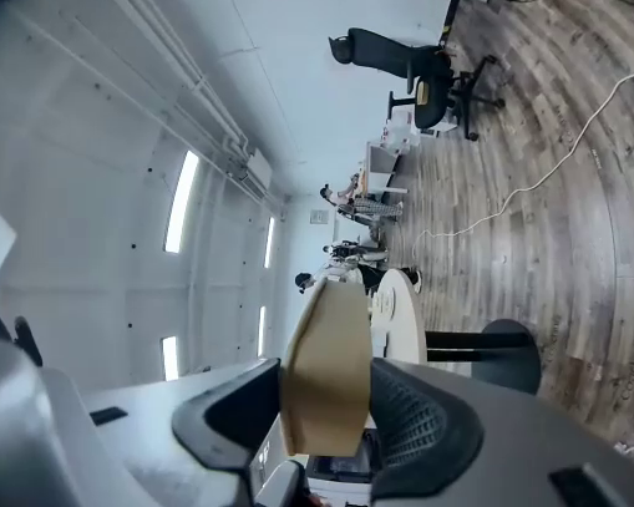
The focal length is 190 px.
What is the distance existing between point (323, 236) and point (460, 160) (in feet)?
14.263

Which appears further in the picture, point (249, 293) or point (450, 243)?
point (249, 293)

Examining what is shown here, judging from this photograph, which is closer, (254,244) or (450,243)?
(450,243)

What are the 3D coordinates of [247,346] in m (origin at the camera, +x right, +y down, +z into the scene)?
(-1.834, 2.384, 4.370)

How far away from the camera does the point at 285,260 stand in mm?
5533

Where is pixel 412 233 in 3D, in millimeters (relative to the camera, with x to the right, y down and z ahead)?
(1418, -312, 2577)

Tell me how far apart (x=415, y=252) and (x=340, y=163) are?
108.25 inches

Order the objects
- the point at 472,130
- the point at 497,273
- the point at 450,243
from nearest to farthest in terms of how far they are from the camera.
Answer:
the point at 497,273, the point at 472,130, the point at 450,243

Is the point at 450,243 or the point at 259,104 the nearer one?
the point at 450,243

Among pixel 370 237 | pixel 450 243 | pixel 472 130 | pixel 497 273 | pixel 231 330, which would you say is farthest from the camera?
pixel 370 237

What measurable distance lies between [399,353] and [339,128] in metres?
3.545

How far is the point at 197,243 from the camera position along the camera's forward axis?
9.495 feet

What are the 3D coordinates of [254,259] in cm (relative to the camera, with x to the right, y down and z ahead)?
(-161.8, 15.2, 475.5)

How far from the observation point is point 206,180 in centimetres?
298.7

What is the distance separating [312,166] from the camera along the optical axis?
4306mm

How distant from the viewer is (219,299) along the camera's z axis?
3544mm

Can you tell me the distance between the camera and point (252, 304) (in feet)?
15.314

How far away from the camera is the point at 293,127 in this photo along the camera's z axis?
10.146 ft

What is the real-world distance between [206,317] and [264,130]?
11.592 feet

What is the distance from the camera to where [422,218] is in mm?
2220

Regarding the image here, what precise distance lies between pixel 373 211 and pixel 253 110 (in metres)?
2.687

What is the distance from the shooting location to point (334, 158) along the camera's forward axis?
3.906 metres

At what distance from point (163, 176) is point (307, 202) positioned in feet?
13.223
